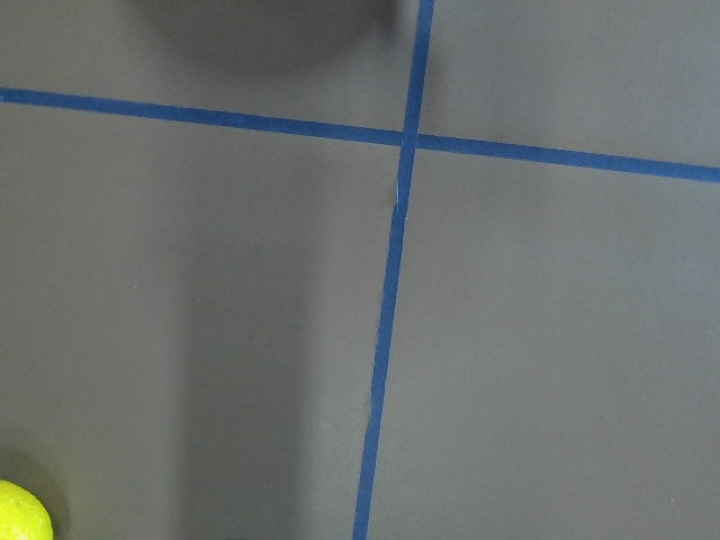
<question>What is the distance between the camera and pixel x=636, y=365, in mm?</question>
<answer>about 357 mm</answer>
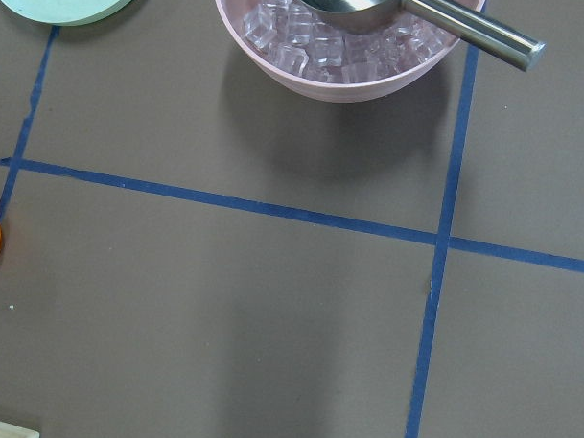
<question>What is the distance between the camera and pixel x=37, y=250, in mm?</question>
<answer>about 410 mm</answer>
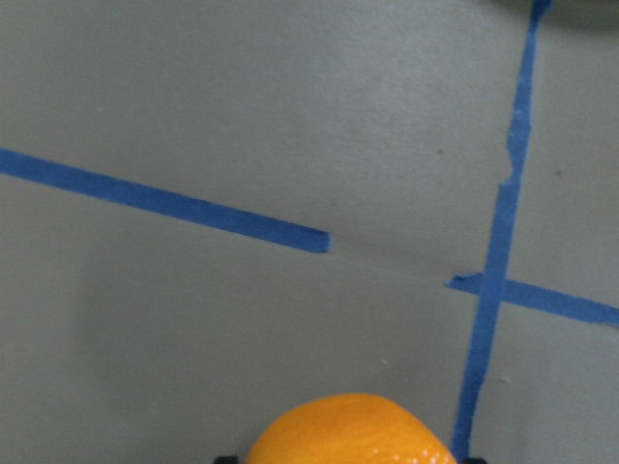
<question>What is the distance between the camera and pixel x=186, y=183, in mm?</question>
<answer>about 182 mm</answer>
